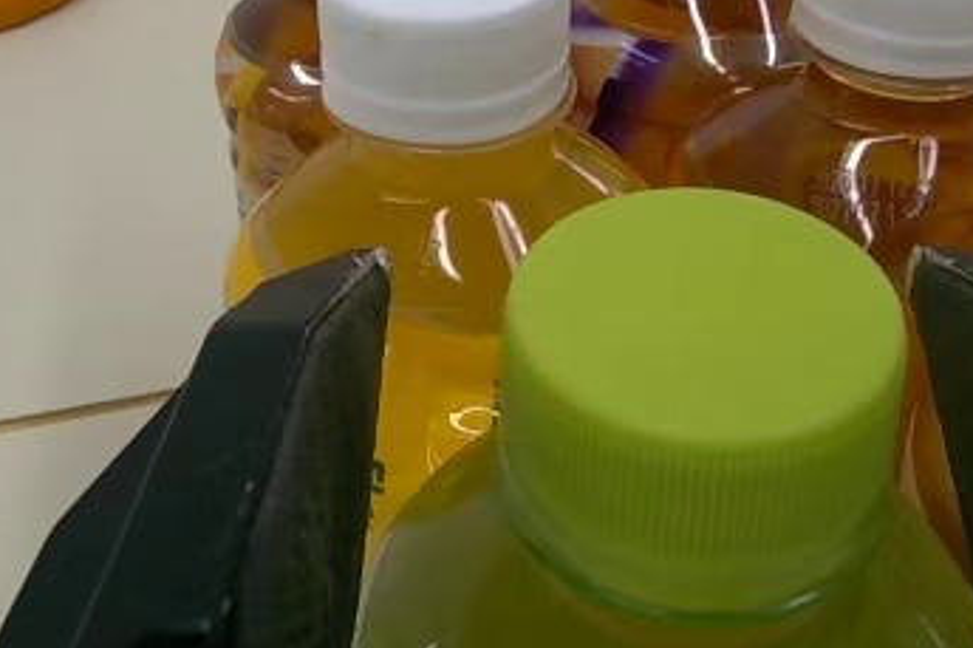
[INFO] required jaw opening for the lime-green screw cap: 2.7 centimetres
[INFO] sensor-to-green-capped bottle distance: 7.6 centimetres
